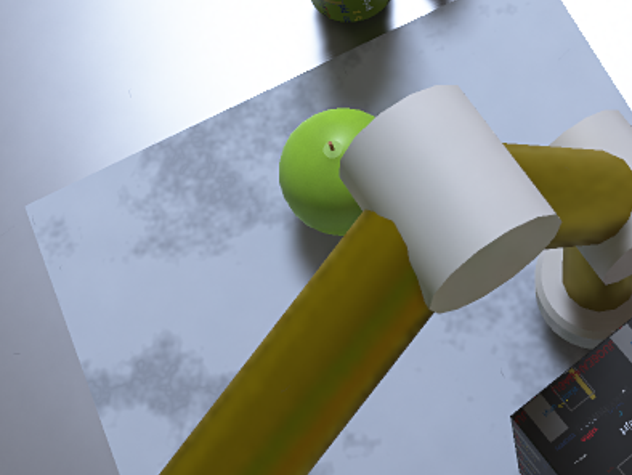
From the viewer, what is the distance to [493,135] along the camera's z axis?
426 millimetres

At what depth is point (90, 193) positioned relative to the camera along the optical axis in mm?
817

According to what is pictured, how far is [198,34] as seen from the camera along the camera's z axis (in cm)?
84.5

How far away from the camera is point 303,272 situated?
76.9 centimetres

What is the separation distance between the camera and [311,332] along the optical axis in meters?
0.427

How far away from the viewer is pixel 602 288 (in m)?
0.638

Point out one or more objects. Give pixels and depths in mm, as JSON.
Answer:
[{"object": "box", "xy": [613, 435], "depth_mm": 500}]

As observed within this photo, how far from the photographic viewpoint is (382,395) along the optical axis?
733 mm

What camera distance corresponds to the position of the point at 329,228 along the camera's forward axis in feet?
2.388
